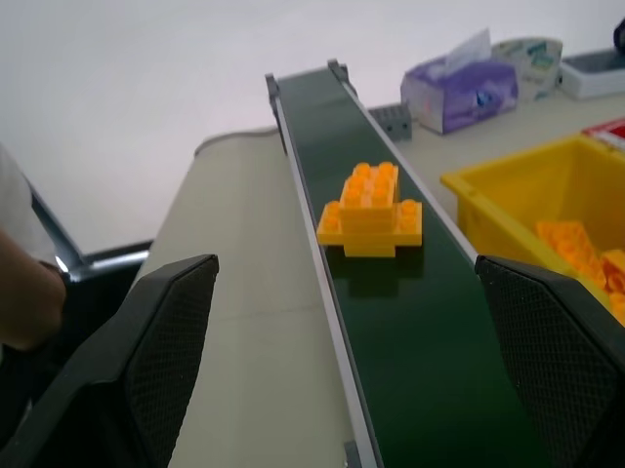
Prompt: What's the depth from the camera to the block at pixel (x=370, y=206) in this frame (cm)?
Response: It's roughly 22.3 centimeters from the lens.

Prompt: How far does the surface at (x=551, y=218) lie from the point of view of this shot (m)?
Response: It's about 0.325 meters away.

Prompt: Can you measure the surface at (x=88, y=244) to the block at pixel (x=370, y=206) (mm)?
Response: Best guess: 1030 millimeters.

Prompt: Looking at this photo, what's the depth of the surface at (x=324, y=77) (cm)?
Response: Estimated at 57.1 centimeters.

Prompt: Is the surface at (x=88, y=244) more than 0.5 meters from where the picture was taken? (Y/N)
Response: Y.

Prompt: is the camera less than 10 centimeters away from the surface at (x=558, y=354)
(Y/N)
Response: Y.

